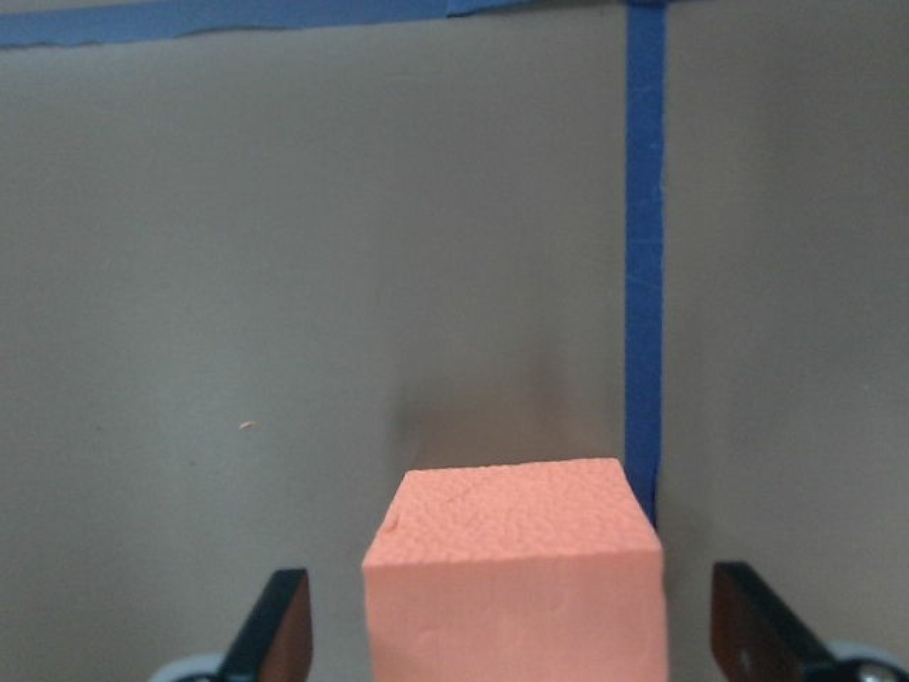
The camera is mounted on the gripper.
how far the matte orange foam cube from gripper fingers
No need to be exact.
roughly 4 cm
